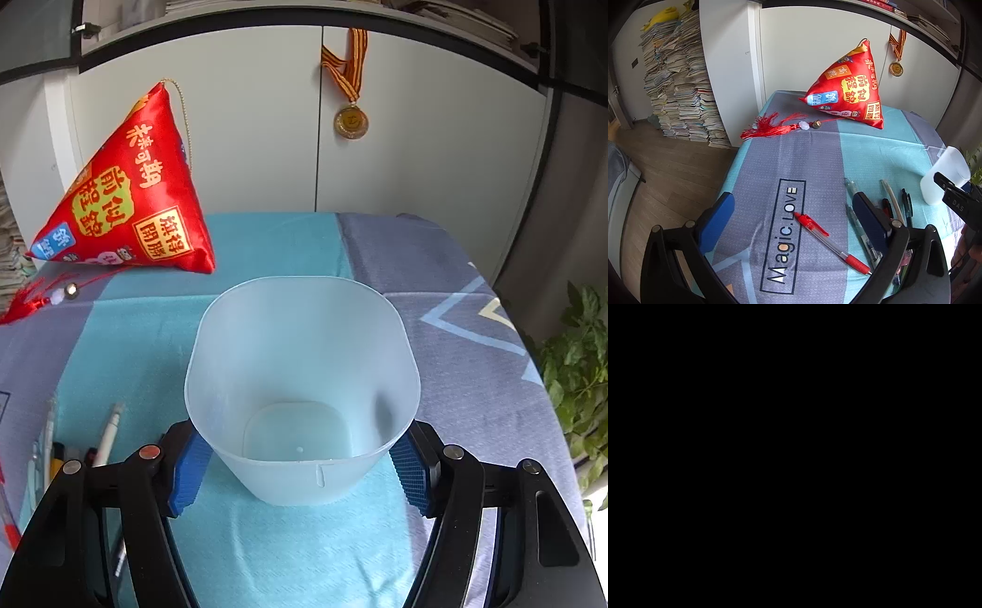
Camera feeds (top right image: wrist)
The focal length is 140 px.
(1) In terms of distance from the camera, does the red pyramid-shaped pillow at (851, 93) exceed the spot at (900, 219)?
Solution: Yes.
(2) In terms of distance from the camera, does the red tassel at (769, 128) exceed the red pen at (831, 243)?
Solution: Yes.
(3) In terms of distance from the camera, does the spot at (763, 270) exceed the spot at (713, 42)?
Solution: No.
(4) In terms of distance from the camera, does the spot at (789, 60) exceed the spot at (868, 112)?
Solution: Yes.
(5) In terms of distance from the camera, does the spot at (788, 194) exceed the spot at (701, 178)?
Solution: No.
(6) How far is the red pen at (831, 243) away from the red pyramid-shaped pillow at (851, 93)? Use centimetres. Roughly is fine. Digits only.
Solution: 25
